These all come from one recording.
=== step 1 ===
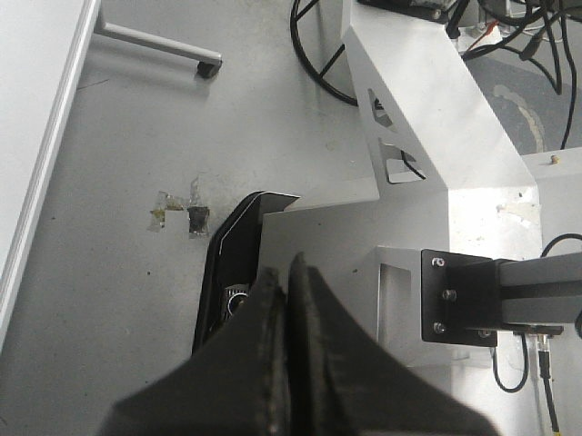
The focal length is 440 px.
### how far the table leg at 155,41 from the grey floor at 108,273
Approximately 54.8 centimeters.

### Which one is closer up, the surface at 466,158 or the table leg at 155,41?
The surface at 466,158.

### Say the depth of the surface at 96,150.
Approximately 103.7 centimeters.

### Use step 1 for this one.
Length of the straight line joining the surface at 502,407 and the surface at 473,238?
Approximately 17.2 centimeters.

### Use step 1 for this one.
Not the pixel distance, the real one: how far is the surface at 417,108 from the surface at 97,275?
Approximately 80.1 centimeters.

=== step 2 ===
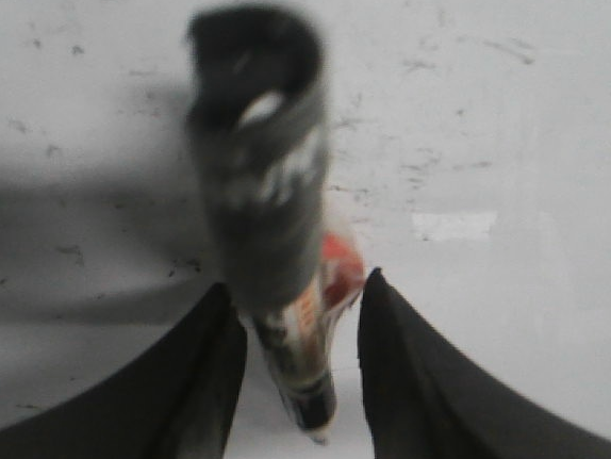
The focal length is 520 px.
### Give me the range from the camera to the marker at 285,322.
Approximately 10.8 centimeters.

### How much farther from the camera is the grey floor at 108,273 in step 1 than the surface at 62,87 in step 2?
88.1 centimeters.

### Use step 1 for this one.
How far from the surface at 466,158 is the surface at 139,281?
Approximately 77.1 centimeters.

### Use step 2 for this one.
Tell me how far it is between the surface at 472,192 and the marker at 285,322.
Approximately 5.6 centimeters.

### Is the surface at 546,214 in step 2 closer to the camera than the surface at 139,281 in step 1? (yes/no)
Yes.

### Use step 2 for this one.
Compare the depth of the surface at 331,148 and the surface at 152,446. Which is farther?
The surface at 331,148.

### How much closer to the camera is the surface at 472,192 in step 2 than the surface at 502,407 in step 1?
32.3 centimeters.

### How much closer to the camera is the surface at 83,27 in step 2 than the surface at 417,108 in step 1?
36.5 centimeters.

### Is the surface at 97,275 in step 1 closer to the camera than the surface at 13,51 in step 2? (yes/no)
No.

